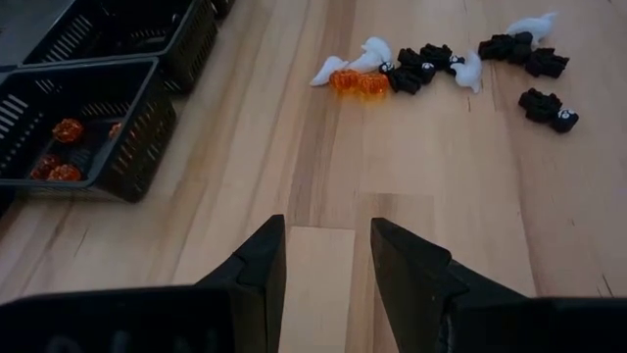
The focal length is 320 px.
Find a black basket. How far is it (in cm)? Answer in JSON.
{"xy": [108, 29], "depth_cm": 33.8}
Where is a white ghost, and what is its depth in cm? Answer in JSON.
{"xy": [466, 70], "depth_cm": 22.0}
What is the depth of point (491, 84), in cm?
22.0
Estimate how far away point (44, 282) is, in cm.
21.4
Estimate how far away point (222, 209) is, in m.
0.214
